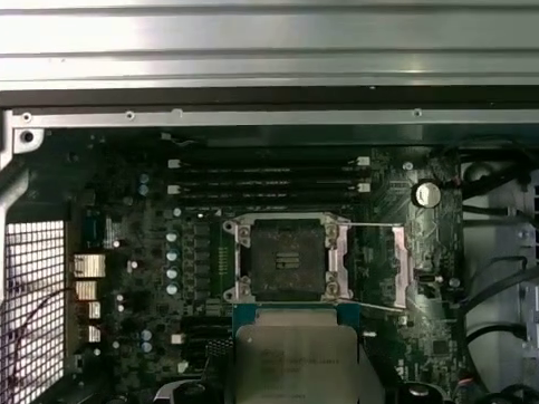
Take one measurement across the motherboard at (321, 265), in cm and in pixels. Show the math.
Real span ≈ 29.9 cm
Opposite edges: (75, 264), (460, 266)
Span in the image = √((460 - 75)² + (266 - 264)²) = 385 px
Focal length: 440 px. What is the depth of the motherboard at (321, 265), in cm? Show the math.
Depth = focal length · real span / span in the image = 440 · 29.9 / 385 = 34.2 cm
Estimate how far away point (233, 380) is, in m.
0.15
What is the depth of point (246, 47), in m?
0.39
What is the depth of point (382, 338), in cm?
35.3
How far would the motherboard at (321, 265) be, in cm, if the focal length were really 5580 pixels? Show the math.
Depth = focal length · real span / span in the image = 5580 · 29.9 / 385 = 433.4 cm
